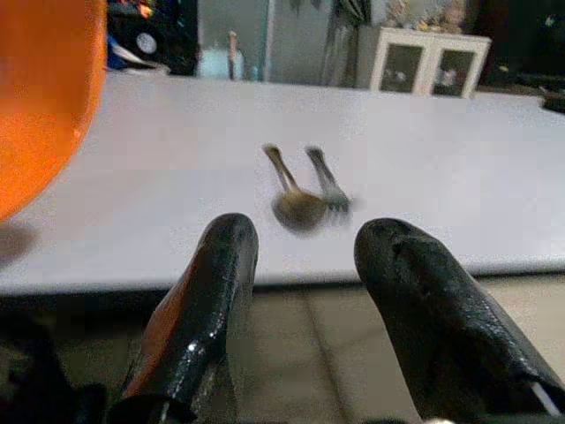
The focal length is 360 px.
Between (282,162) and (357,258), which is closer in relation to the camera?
(357,258)

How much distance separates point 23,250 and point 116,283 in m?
0.067

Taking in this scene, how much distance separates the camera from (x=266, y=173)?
340 mm

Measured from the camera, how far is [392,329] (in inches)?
3.29

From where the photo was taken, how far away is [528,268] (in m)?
0.244

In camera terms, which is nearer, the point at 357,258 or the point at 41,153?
the point at 357,258

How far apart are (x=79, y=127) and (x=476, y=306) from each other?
0.746 feet

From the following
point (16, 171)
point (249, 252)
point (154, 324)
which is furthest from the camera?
point (16, 171)

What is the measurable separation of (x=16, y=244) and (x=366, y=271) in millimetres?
221

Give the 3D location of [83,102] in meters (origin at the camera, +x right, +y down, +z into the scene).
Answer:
(-0.119, -0.064, 0.212)

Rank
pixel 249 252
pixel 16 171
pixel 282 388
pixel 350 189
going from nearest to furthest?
pixel 249 252 → pixel 16 171 → pixel 350 189 → pixel 282 388

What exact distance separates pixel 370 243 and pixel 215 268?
0.043 meters

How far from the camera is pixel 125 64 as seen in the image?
2.844 feet

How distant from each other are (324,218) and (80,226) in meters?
0.170

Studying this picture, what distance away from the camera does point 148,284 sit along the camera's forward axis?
20.0 cm

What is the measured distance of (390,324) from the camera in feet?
0.277

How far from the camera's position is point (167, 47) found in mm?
1032

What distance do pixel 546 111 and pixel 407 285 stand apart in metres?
0.968

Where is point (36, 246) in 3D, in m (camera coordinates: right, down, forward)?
(-0.150, 0.023, 0.217)

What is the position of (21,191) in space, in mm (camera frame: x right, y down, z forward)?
(-149, -11, 204)

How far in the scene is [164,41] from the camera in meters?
1.024

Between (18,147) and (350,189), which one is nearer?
(18,147)

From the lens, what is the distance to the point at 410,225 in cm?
9.1
